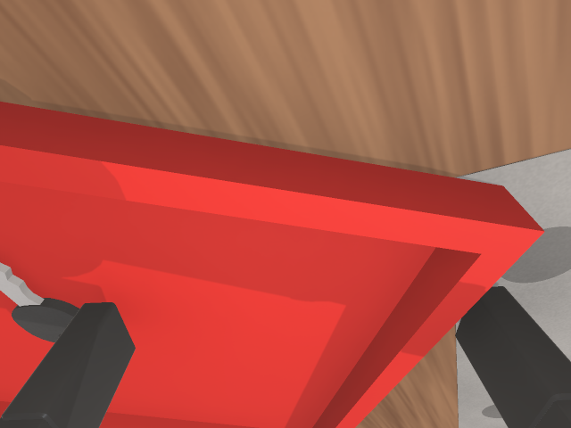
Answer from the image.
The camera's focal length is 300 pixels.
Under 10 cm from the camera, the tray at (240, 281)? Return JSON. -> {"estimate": true}
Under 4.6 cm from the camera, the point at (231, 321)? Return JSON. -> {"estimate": false}
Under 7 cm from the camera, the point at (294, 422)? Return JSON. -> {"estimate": false}
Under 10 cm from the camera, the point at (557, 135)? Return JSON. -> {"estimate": true}
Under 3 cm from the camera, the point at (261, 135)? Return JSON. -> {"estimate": false}
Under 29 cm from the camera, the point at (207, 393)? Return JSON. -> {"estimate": true}
